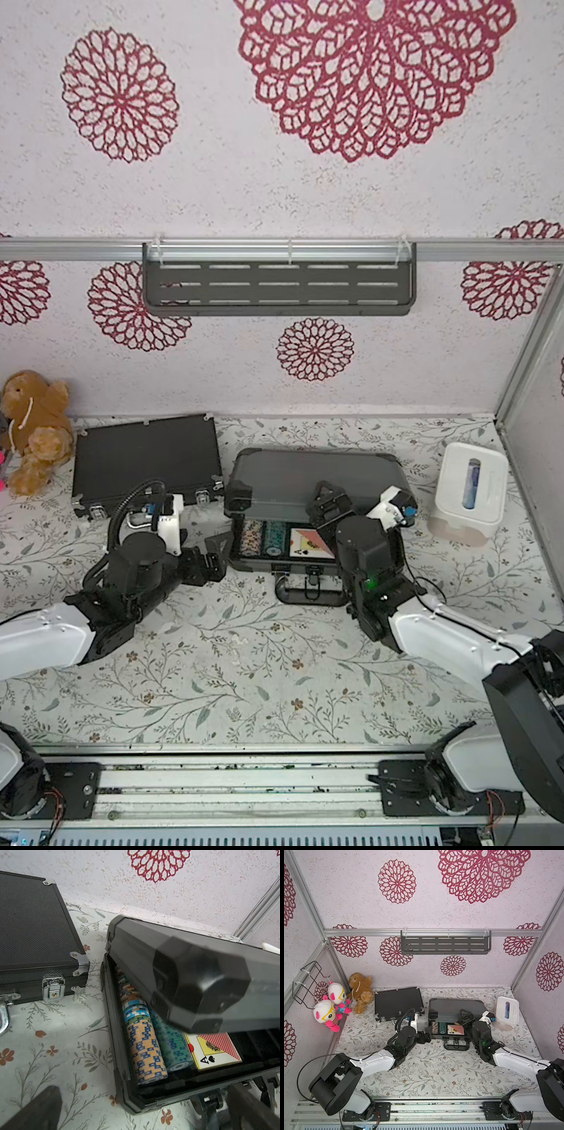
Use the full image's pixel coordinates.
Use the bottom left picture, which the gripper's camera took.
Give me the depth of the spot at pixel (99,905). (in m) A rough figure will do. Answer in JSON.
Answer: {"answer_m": 0.47}
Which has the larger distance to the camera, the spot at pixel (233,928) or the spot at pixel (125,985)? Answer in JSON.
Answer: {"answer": "spot at pixel (233,928)"}
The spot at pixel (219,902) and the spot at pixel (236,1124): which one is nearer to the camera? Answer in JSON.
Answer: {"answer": "spot at pixel (236,1124)"}
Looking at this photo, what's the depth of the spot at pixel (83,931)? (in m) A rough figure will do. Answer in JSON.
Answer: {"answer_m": 0.38}
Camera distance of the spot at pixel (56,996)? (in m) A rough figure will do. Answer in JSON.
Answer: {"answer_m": 0.25}
